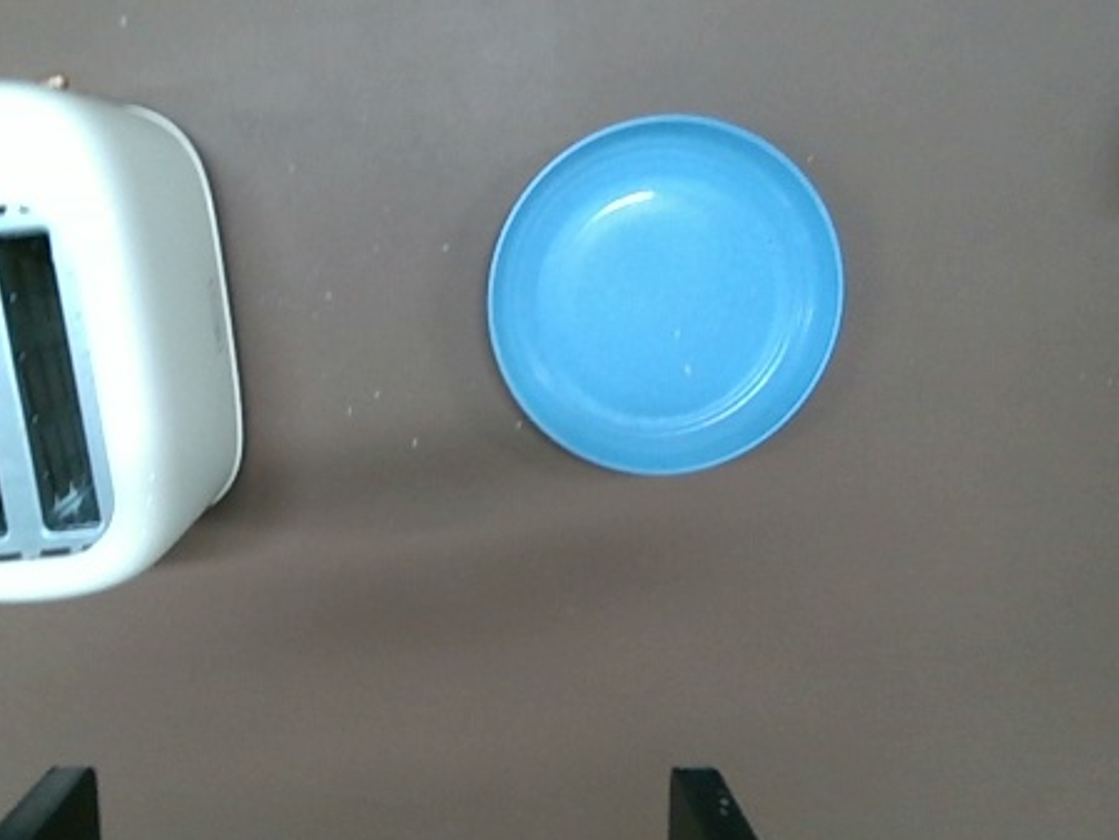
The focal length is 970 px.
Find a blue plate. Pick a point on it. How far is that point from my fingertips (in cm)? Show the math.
Where the fingertips would meet: at (388, 786), depth ~ 16.4 cm
Blue plate: at (666, 297), depth ~ 55.2 cm
Ahead = object depth - fingertip depth = 55.2 - 16.4 = 38.8 cm
Right of the fingertips ~ 13.5 cm
Down from the fingertips ~ -13.3 cm
Straight-line distance = sqrt(ahead**2 + right**2 + down**2) = sqrt(38.8**2 + 13.5**2 + (-13.3)**2) = 43.2 cm
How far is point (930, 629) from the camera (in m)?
0.603
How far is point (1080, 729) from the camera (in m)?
0.618
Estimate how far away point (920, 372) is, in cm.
57.1
